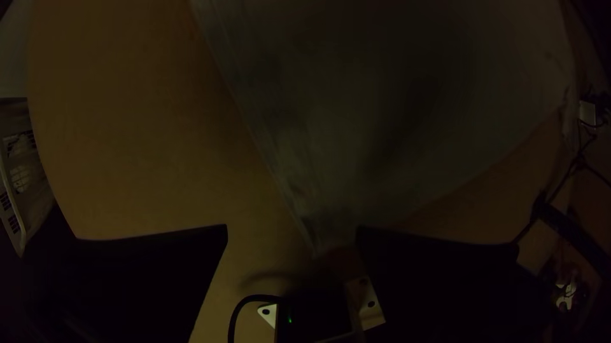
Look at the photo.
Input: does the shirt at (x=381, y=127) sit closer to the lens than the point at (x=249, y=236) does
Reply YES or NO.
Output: YES
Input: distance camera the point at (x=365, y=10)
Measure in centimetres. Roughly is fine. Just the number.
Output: 11
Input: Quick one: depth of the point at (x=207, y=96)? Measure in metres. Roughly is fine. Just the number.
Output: 0.13
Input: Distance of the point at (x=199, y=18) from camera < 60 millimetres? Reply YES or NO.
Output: NO
